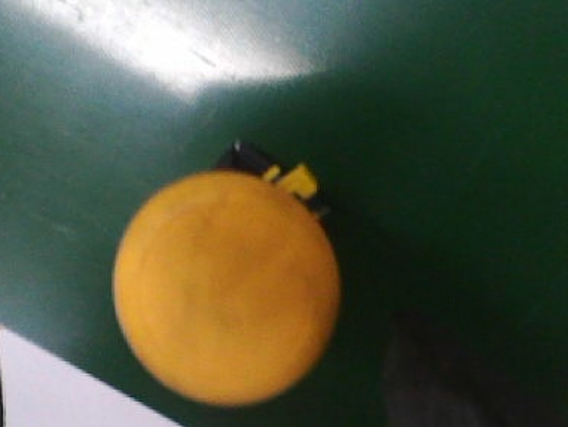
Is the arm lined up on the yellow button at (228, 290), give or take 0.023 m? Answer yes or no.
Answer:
yes
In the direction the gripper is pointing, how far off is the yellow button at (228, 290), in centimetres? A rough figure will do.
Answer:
1 cm
